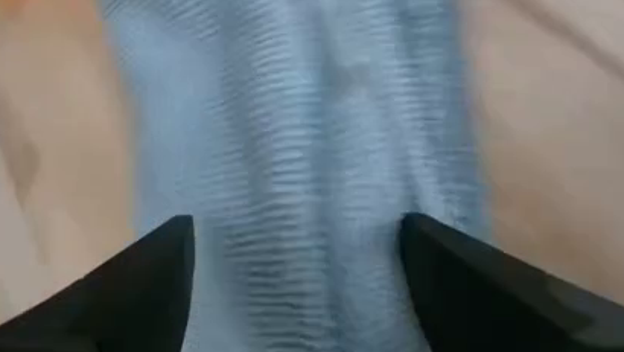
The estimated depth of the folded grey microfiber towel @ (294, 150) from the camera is 12.7 cm.
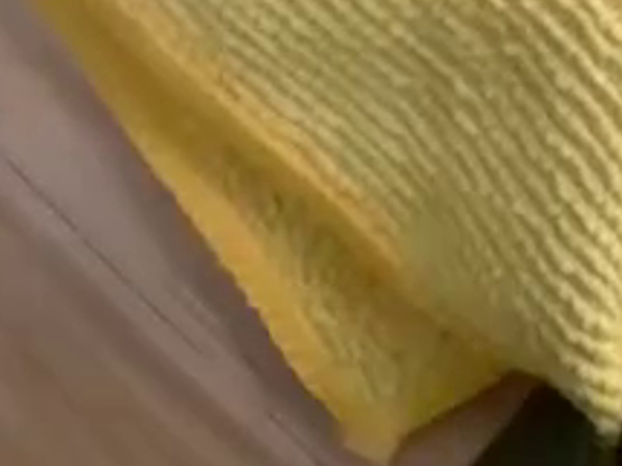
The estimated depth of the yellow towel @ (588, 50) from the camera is 8.7 cm.
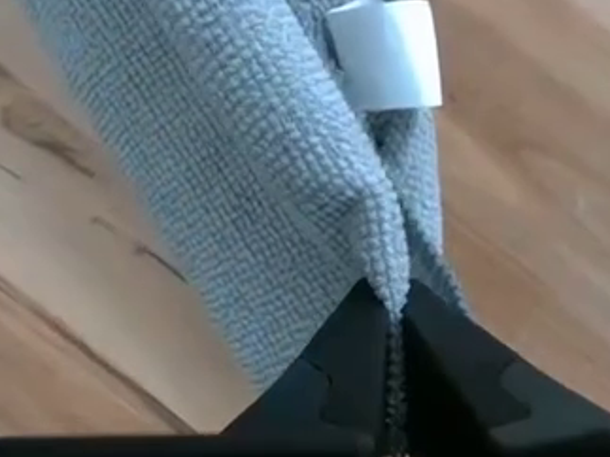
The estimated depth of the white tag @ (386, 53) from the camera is 12.7 cm.
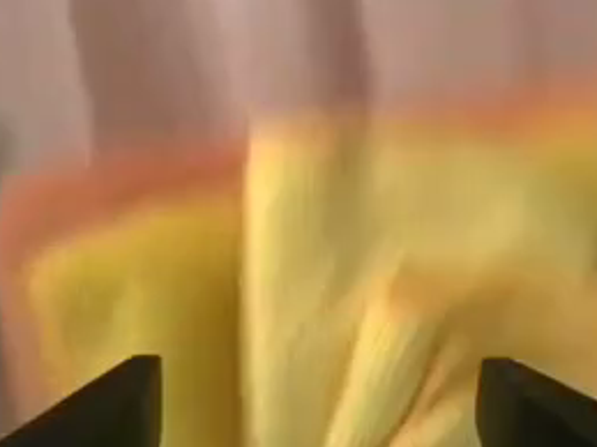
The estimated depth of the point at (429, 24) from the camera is 23.6 cm.
